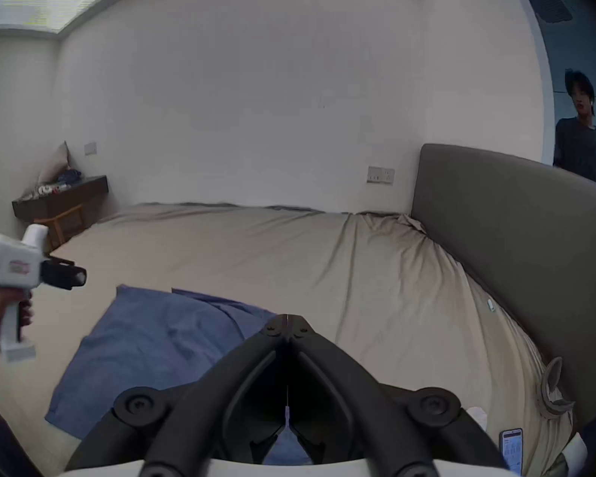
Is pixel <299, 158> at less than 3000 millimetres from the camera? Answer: Yes.
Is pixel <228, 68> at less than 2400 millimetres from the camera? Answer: Yes.
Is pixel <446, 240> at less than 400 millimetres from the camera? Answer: No.
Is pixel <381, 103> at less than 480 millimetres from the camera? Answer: No.
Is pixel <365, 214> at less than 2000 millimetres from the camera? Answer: Yes.
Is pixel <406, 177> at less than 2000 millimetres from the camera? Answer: Yes.
